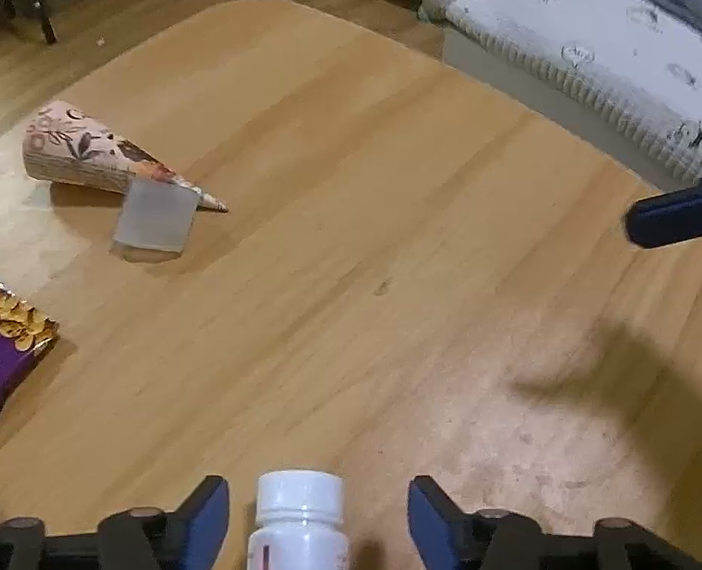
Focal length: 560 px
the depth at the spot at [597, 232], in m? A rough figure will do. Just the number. 0.27
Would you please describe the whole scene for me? A light wooden table with a curved edge holds a floral-patterned cone, a small translucent piece beside it, and part of a purple and gold package at the left. A white bottle with a white lid stands between the dark gripper fingers at the bottom. A dark object reaches in from the right, and a pale printed fabric with a ribbed edge is visible beyond the table.
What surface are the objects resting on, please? A wooden tabletop.
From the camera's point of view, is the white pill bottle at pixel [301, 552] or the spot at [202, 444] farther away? spot at [202, 444]
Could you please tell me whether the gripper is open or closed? It is open.
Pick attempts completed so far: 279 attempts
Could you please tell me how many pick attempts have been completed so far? 279 attempts
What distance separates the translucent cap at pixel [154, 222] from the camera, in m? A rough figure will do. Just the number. 0.25
